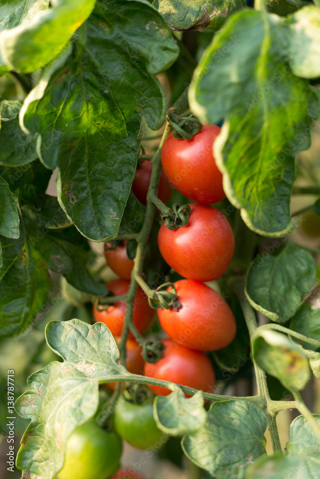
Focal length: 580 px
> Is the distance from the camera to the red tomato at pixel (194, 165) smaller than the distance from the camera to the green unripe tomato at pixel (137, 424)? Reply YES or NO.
YES.
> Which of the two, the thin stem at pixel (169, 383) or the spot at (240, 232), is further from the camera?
The spot at (240, 232), by depth.
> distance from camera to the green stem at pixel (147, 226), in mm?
Somewhere near 367 millimeters.
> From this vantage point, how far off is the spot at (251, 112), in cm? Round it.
It's roughly 26 centimeters from the lens.
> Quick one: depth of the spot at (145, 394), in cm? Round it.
Around 41 centimeters.
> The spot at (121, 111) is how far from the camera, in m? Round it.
About 0.33 meters.
